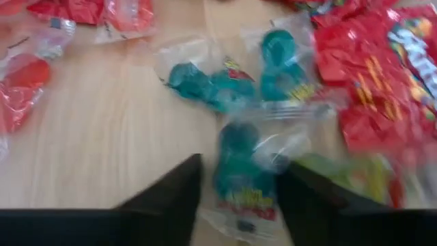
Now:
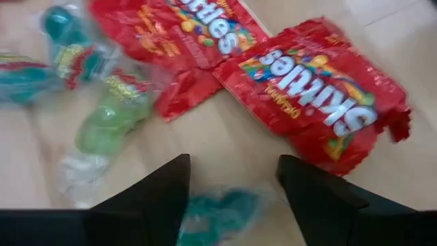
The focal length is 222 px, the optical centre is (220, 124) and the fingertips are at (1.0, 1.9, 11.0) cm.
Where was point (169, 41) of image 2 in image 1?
[394, 102]
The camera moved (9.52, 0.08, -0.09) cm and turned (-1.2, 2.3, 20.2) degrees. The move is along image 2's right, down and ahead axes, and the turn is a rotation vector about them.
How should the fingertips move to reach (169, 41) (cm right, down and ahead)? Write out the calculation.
Match in image 1: (394, 102)
Lens distortion: small
Without the rotation = (394, 102) rotated by (1.2, -2.3, -20.2) degrees = (363, 42)
Shift in x = 363 − 169 = 194 px
Pixels from centre = 363 − 220 = 143 px
Depth = (focal length × move right − pixels from centre × move ahead) / shift = (222 × 9.52 − 143 × (-0.09)) / 194 = (2113.44 − (-12.87)) / 194 = 2126.31 / 194 = 11.0 cm
Right of the camera = (x − centre x) × depth / focal length = (169 − 220) × 11.0 / 222 = -2.5 cm
Down from the camera = (y − centre y) × depth / focal length = (41 − 124) × 11.0 / 222 = -4.1 cm
From the fingertips = (right, down, depth) − fingertips = (-2.5, -4.1, 11.0) − (1.0, 1.9, 11.0) = (-3.5, -6.0, 0.0) cm
Is that point where the fingertips would close? no
